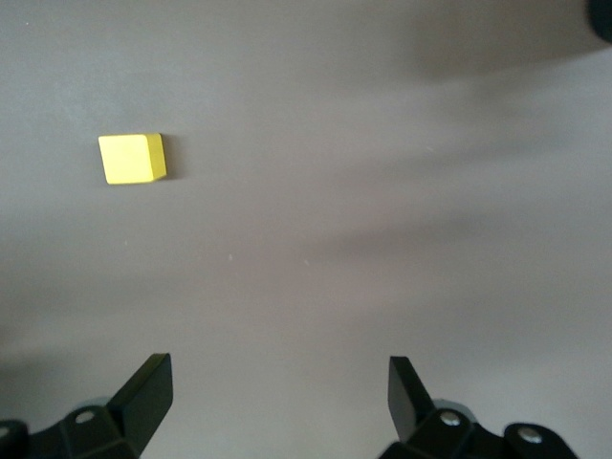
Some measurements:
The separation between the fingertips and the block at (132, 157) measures 12.2 inches.
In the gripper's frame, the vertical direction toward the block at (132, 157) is up.
